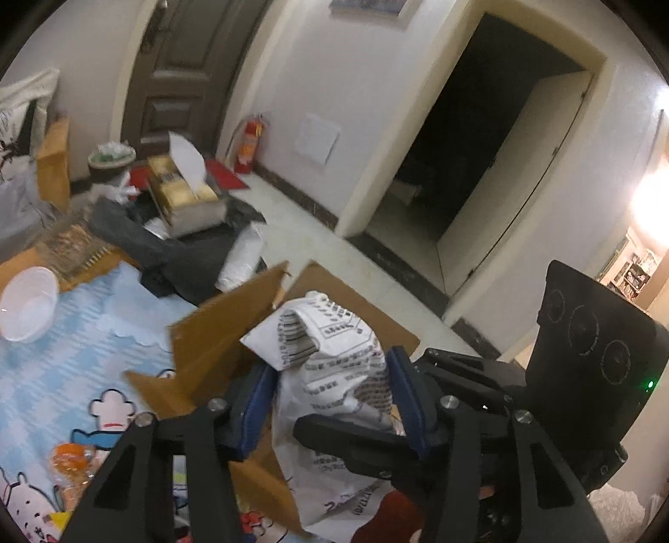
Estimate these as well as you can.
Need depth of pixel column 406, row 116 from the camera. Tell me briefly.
Roughly 120.8 centimetres.
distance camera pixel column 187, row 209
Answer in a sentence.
It's roughly 32.4 centimetres from the lens.
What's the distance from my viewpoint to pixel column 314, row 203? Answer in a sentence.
Pixel column 314, row 203 sits about 172.8 centimetres away.
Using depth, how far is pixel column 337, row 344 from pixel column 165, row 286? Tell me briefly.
Straight line: 33.4 centimetres.
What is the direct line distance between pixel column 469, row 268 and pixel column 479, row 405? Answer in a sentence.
They're about 165.3 centimetres apart.
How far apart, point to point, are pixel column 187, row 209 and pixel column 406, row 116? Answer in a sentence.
My estimate is 131.1 centimetres.
